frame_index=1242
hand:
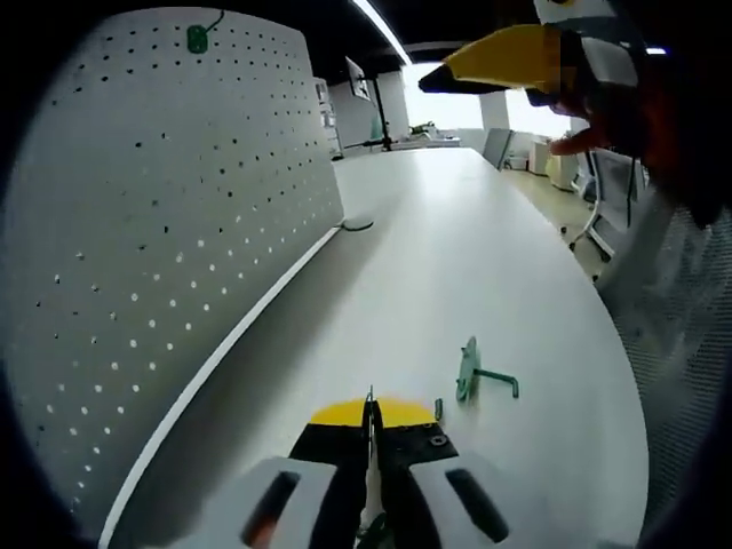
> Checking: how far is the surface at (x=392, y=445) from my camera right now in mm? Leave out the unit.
62
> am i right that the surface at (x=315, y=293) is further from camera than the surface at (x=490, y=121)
No.
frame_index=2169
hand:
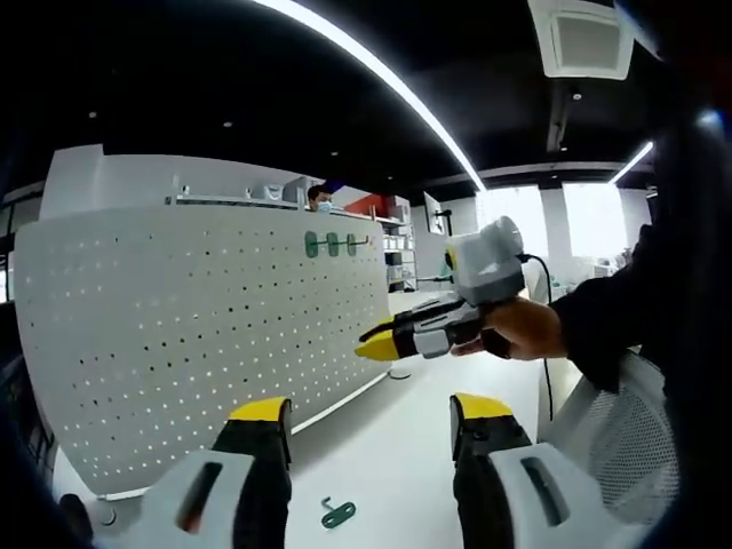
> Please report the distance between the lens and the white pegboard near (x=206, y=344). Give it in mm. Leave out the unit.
251
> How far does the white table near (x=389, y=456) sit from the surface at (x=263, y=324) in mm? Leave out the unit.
264
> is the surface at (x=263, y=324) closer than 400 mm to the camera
Yes.
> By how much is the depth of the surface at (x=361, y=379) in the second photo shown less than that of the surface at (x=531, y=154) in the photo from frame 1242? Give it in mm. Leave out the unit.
3122
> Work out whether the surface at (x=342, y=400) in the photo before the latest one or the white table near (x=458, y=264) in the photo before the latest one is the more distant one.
white table near (x=458, y=264) in the photo before the latest one
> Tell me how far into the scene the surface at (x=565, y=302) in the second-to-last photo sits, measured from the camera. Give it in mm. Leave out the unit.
174
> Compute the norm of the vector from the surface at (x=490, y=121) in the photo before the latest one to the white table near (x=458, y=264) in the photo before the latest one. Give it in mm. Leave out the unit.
5588
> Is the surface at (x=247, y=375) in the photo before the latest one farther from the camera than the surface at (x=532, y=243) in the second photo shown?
No.
